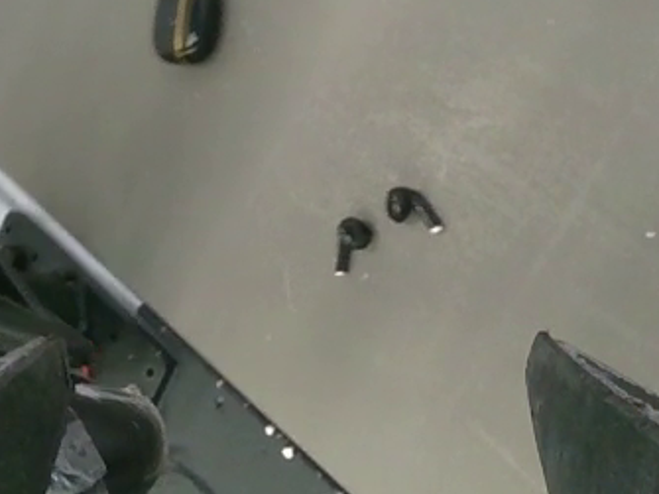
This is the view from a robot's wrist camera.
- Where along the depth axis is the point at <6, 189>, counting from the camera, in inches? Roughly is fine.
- 23in
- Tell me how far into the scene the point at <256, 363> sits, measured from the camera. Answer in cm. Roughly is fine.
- 44cm
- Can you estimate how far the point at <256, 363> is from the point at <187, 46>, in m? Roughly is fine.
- 0.19m
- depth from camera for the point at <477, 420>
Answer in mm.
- 369mm
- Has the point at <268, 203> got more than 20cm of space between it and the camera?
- Yep
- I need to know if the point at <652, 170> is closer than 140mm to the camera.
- Nope
